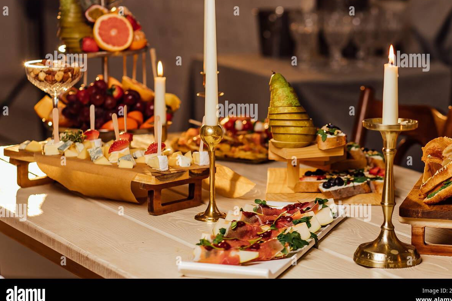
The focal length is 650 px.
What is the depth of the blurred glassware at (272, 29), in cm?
399.0
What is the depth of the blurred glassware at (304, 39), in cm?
368.0
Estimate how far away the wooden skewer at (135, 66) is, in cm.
214.9
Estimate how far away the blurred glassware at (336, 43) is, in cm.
350.4
